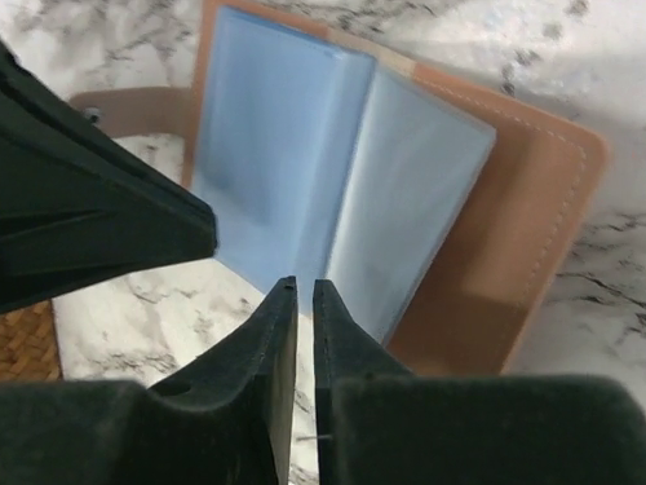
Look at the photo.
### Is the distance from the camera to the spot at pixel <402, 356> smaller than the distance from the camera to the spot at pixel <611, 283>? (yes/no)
No

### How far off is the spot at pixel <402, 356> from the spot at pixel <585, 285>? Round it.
About 6 cm

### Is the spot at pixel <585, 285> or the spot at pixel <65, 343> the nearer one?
The spot at pixel <585, 285>

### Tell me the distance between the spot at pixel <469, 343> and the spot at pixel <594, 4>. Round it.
About 10 cm

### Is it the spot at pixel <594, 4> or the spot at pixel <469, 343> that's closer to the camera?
The spot at pixel <594, 4>

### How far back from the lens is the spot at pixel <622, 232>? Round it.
About 13 cm

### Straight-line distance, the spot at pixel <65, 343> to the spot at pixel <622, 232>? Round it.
About 34 cm

